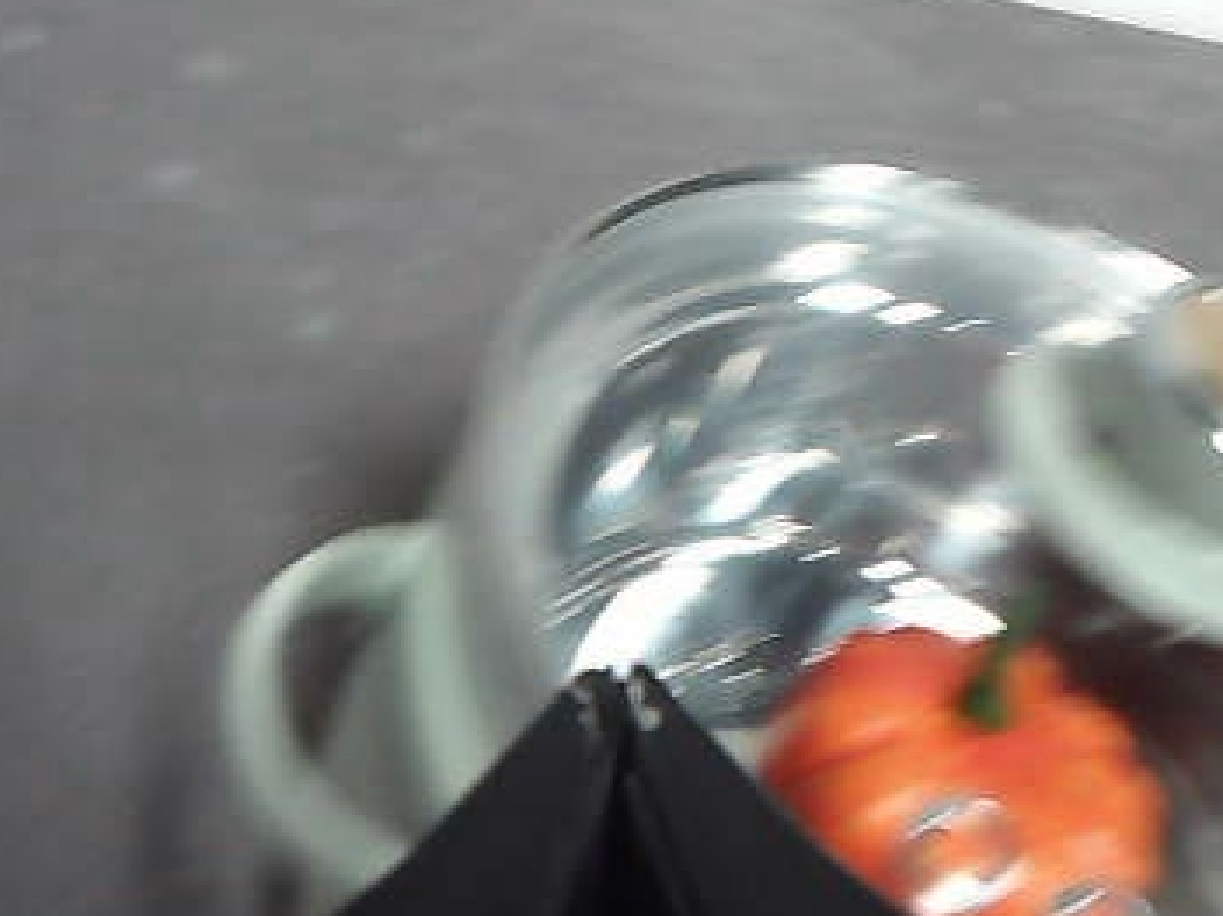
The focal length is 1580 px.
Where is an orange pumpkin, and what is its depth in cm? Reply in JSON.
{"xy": [970, 781], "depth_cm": 29.9}
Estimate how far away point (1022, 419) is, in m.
0.270
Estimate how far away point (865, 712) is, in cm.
30.8
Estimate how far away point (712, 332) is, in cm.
35.1
